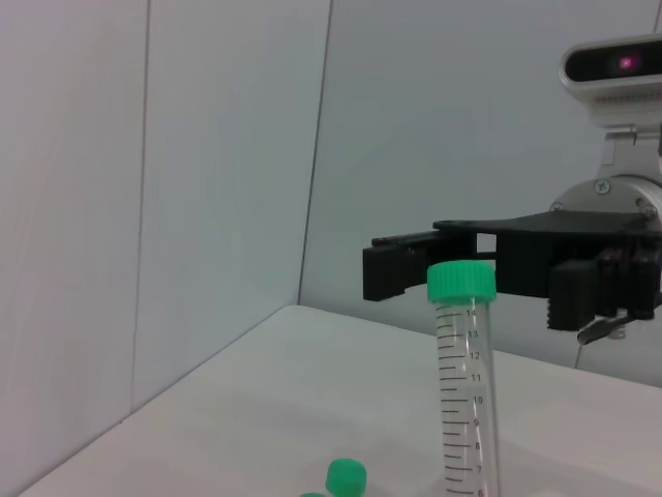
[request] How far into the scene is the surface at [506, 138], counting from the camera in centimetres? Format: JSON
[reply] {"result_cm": 80.4}
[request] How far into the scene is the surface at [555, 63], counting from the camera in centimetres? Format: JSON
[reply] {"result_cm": 77.0}
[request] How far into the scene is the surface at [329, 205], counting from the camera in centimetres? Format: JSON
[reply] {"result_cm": 90.2}
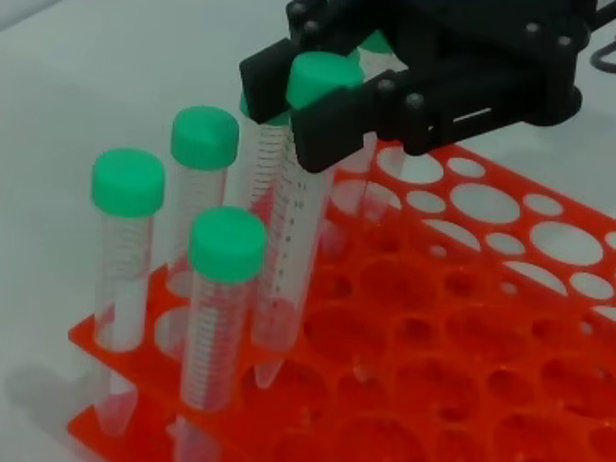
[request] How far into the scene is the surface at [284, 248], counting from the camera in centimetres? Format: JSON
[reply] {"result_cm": 31.2}
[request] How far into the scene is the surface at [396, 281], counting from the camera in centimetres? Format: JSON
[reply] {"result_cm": 37.9}
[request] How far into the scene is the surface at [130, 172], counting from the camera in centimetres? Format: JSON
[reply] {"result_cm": 27.2}
